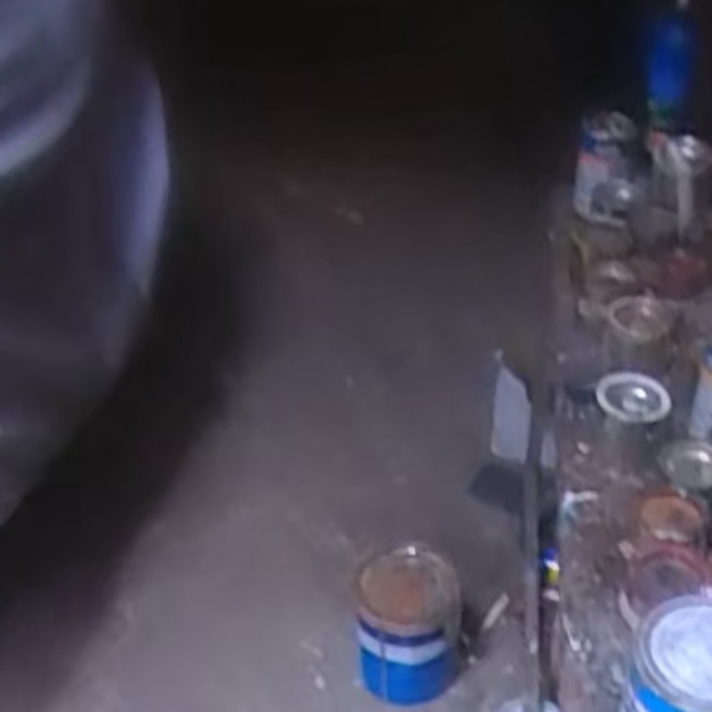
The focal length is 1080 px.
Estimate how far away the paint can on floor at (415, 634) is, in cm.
172.2
